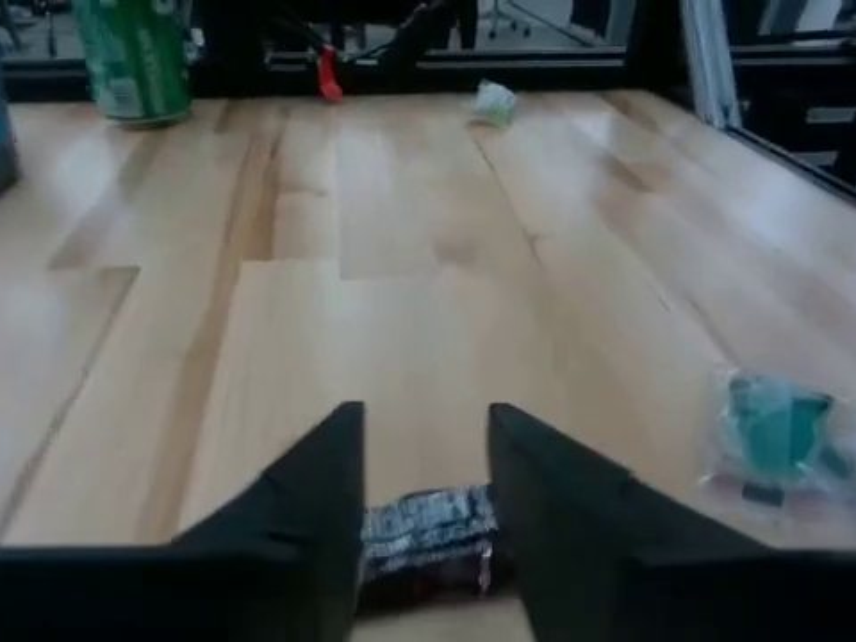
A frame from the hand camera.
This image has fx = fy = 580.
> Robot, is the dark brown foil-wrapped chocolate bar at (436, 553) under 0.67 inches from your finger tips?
no
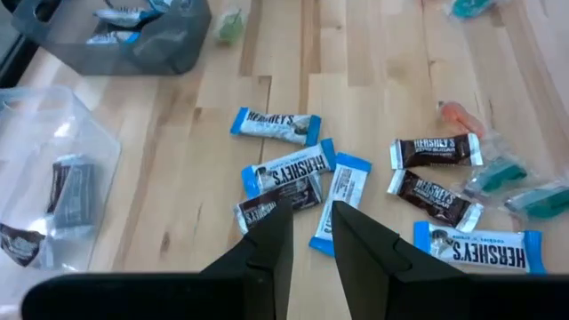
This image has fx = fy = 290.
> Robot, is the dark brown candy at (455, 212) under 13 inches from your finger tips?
yes
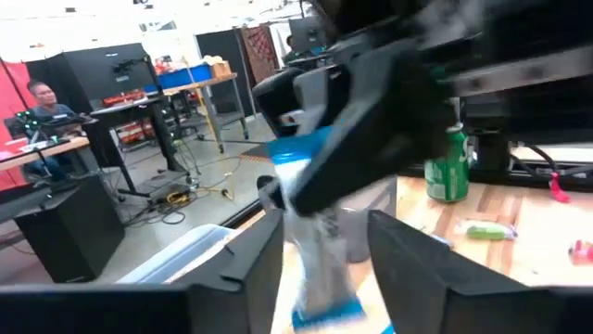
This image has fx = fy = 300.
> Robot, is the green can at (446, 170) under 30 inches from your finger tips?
yes
